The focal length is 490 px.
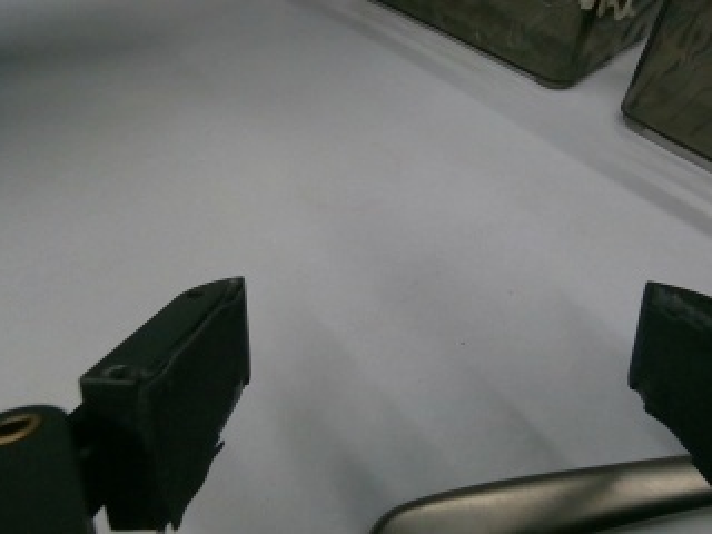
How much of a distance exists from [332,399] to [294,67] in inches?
6.62

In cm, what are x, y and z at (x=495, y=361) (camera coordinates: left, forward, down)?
(-3.8, 13.0, 2.6)

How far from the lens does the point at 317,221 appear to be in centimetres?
16.9

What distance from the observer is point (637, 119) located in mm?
181

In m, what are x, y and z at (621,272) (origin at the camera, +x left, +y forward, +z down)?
(-0.083, 0.144, 0.002)

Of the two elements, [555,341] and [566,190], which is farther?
[566,190]

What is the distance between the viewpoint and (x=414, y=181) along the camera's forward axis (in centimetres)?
17.7

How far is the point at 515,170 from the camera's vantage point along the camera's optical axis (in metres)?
0.177

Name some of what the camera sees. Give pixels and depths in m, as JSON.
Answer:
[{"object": "grey handle", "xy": [541, 501], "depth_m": 0.104}]

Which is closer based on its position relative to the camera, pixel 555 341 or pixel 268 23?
pixel 555 341

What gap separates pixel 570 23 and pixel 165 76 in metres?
0.184

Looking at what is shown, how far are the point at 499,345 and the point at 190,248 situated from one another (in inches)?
4.14

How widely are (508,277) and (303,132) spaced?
4.13 inches

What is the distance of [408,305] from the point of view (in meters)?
0.144

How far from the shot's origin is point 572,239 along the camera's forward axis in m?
0.154

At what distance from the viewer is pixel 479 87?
8.32 inches

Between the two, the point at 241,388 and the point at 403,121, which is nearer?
the point at 241,388

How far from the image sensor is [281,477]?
0.384 feet
